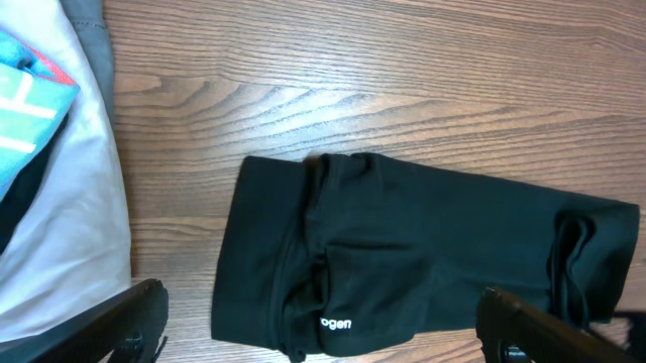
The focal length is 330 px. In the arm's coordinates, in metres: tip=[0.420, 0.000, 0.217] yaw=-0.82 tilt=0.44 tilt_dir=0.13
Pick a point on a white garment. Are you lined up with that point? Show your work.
White garment: at (66, 255)
Where the gripper would land: (260, 193)
Error right in the picture ≈ -0.138 m
Error up in the picture ≈ -0.031 m
Picture right, in the arm's axes = (cos(yaw), sin(yaw)) = (cos(-0.82), sin(-0.82)) = (0.682, -0.731)
Picture up, in the arm's axes = (-sin(yaw), cos(yaw)) = (0.731, 0.682)
Move = error right * picture right + error up * picture up = -0.138 * (0.682, -0.731) + (-0.031) * (0.731, 0.682) = (-0.117, 0.080) m
Goal = tip + move = (0.420, 0.000) + (-0.117, 0.080) = (0.303, 0.080) m
Length of the move = sqrt((-0.117)^2 + 0.080^2) = 0.142 m
Lined up (within 0.02 m)? 0.142 >= 0.02, so no
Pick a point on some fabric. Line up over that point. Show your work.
Fabric: at (373, 238)
Where the gripper would land: (260, 193)
Error right in the picture ≈ 0.112 m
Error up in the picture ≈ -0.048 m
Picture right, in the arm's axes = (cos(yaw), sin(yaw)) = (cos(-0.82), sin(-0.82)) = (0.682, -0.731)
Picture up, in the arm's axes = (-sin(yaw), cos(yaw)) = (0.731, 0.682)
Move = error right * picture right + error up * picture up = 0.112 * (0.682, -0.731) + (-0.048) * (0.731, 0.682) = (0.041, -0.115) m
Goal = tip + move = (0.420, 0.000) + (0.041, -0.115) = (0.461, -0.115) m
Length of the move = sqrt(0.041^2 + (-0.115)^2) = 0.122 m
Already lined up (within 0.02 m)? 0.122 >= 0.02, so no
